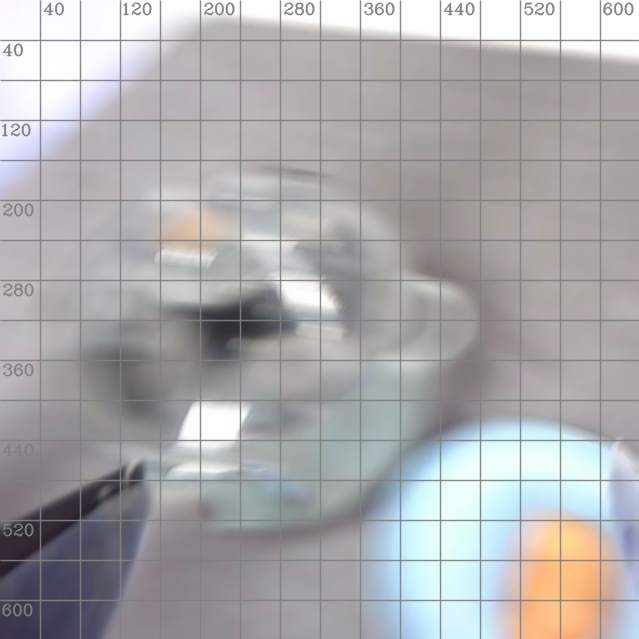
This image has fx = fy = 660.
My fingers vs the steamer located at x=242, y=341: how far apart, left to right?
left: 0.12 m

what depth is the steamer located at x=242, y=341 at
0.55 m

